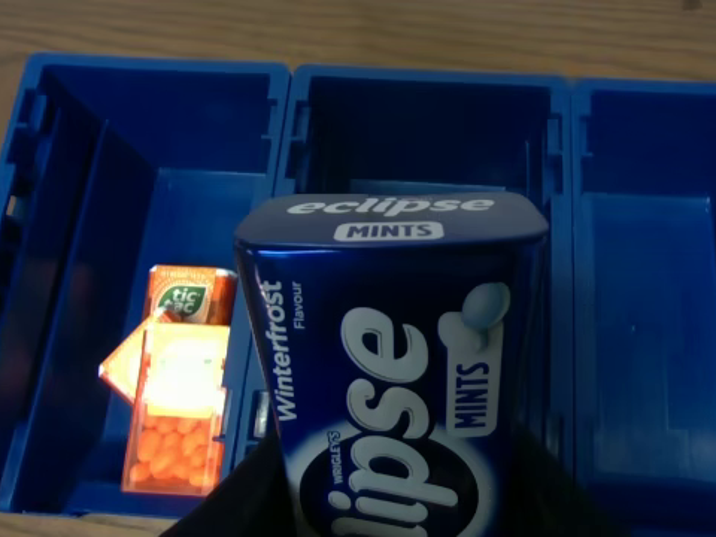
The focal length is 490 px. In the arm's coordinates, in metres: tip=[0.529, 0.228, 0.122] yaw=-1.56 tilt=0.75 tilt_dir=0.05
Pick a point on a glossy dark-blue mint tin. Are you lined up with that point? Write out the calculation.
Glossy dark-blue mint tin: pixel (385, 403)
Going straight down, the gripper lands at: (414, 423)
Gap right in the picture ≈ -0.002 m
Gap up in the picture ≈ 0.004 m
Picture right, in the arm's axes = (cos(yaw), sin(yaw)) = (cos(-1.56), sin(-1.56)) = (0.011, -1.000)
Picture up, in the arm's axes = (-sin(yaw), cos(yaw)) = (1.000, 0.011)
Move = gap right * picture right + gap up * picture up = -0.002 * (0.011, -1.000) + 0.004 * (1.000, 0.011) = (0.004, 0.002) m
New position = tip + move = (0.529, 0.228) + (0.004, 0.002) = (0.533, 0.230) m
Distance to move = sqrt(0.004^2 + 0.002^2) = 0.004 m
Lined up (within 0.02 m)? 0.004 < 0.02, so yes
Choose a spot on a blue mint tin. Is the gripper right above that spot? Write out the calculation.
Blue mint tin: pixel (393, 372)
Going straight down, the gripper lands at: (414, 423)
Gap right in the picture ≈ -0.001 m
Gap up in the picture ≈ 0.008 m
Picture right, in the arm's axes = (cos(yaw), sin(yaw)) = (cos(-1.56), sin(-1.56)) = (0.011, -1.000)
Picture up, in the arm's axes = (-sin(yaw), cos(yaw)) = (1.000, 0.011)
Move = gap right * picture right + gap up * picture up = -0.001 * (0.011, -1.000) + 0.008 * (1.000, 0.011) = (0.008, 0.001) m
New position = tip + move = (0.529, 0.228) + (0.008, 0.001) = (0.537, 0.229) m
Distance to move = sqrt(0.008^2 + 0.001^2) = 0.008 m
Lined up (within 0.02 m)? 0.008 < 0.02, so yes
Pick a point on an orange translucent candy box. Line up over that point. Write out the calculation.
Orange translucent candy box: pixel (176, 403)
Going straight down, the gripper lands at: (414, 423)
Gap right in the picture ≈ -0.093 m
Gap up in the picture ≈ 0.001 m
Picture right, in the arm's axes = (cos(yaw), sin(yaw)) = (cos(-1.56), sin(-1.56)) = (0.011, -1.000)
Picture up, in the arm's axes = (-sin(yaw), cos(yaw)) = (1.000, 0.011)
Move = gap right * picture right + gap up * picture up = -0.093 * (0.011, -1.000) + 0.001 * (1.000, 0.011) = (0.000, 0.093) m
New position = tip + move = (0.529, 0.228) + (0.000, 0.093) = (0.529, 0.321) m
Distance to move = sqrt(0.000^2 + 0.093^2) = 0.093 m
Lined up before the move (within 0.02 m)? 0.093 >= 0.02, so no
